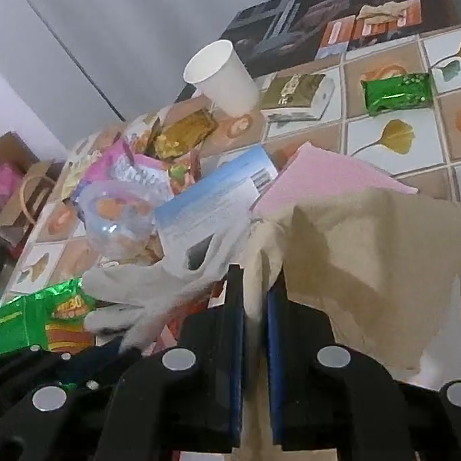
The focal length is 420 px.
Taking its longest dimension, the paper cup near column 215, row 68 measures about 9.9 cm.
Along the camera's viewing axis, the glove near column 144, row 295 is 31.9 cm out.
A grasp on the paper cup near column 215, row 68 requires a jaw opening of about 6.0 cm.
